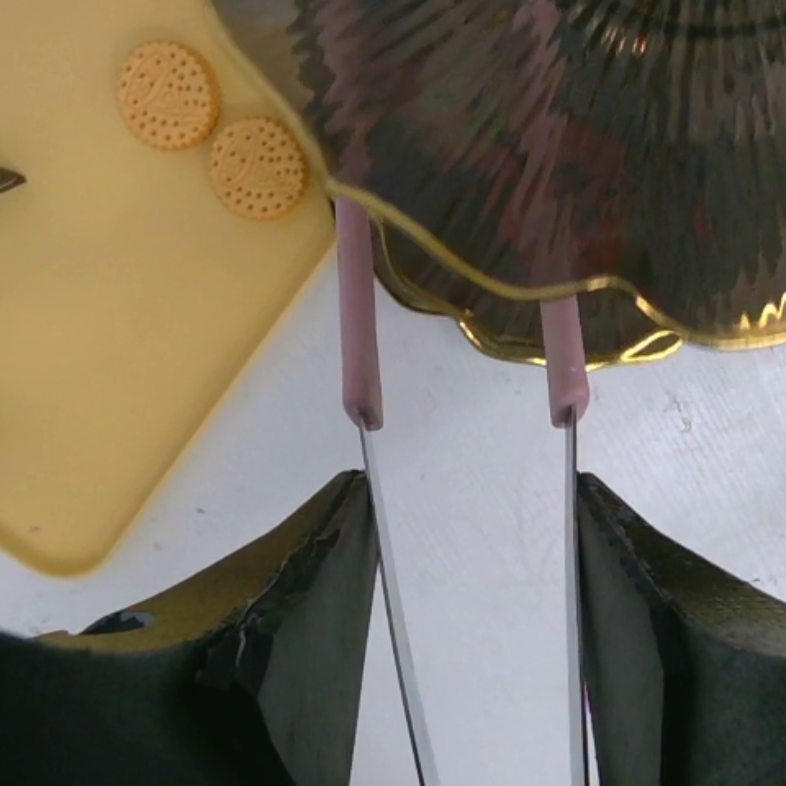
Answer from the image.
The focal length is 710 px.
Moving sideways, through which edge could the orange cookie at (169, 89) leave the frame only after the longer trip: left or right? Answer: right
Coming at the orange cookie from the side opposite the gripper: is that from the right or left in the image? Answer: left
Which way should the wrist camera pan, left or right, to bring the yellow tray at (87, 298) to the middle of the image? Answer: left
